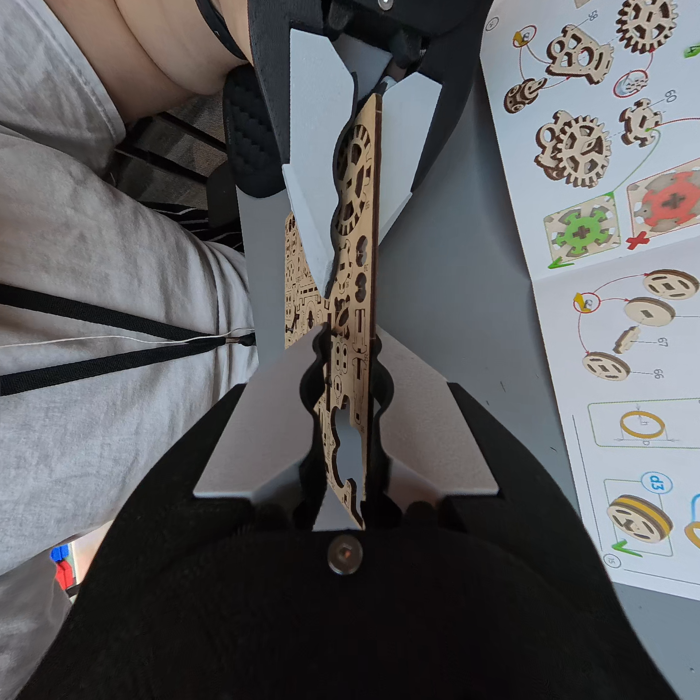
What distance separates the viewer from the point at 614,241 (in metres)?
0.131

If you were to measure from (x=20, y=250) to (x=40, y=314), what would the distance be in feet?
0.168

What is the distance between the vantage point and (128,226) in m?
0.289

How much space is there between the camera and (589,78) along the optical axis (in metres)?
0.126

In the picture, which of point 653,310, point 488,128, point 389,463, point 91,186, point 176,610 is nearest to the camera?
point 176,610

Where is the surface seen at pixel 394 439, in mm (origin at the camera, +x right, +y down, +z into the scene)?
(11, 23, 76)

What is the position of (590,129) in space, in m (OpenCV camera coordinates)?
(0.103, -0.094, 0.125)

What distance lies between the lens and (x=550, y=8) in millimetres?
139

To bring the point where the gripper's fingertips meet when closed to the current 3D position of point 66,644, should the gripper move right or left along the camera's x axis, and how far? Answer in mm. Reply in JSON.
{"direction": "left", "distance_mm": 41}

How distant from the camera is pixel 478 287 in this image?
0.172 metres

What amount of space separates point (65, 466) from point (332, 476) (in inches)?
9.24

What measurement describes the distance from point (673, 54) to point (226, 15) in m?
0.201

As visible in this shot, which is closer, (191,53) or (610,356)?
(610,356)

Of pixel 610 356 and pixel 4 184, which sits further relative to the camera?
pixel 4 184

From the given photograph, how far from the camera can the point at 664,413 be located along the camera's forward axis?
0.423ft

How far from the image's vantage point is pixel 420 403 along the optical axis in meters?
0.087

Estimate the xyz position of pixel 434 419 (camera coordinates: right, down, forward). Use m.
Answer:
(0.023, 0.019, 0.081)

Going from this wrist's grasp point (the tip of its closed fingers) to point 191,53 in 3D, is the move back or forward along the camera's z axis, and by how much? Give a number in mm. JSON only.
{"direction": "forward", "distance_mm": 93}

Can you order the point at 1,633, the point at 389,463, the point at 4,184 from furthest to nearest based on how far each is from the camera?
the point at 4,184
the point at 1,633
the point at 389,463

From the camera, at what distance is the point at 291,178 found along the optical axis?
12.5 cm

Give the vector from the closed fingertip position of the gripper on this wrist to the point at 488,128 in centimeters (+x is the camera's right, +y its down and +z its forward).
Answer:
(7.8, -11.0, 1.0)

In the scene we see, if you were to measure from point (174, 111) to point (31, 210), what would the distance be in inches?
71.94

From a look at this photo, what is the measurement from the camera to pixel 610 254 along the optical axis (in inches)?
5.32

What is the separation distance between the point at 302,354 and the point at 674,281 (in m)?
0.158

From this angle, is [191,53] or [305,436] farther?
[191,53]

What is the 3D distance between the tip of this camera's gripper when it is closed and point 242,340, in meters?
0.216

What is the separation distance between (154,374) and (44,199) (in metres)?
0.170
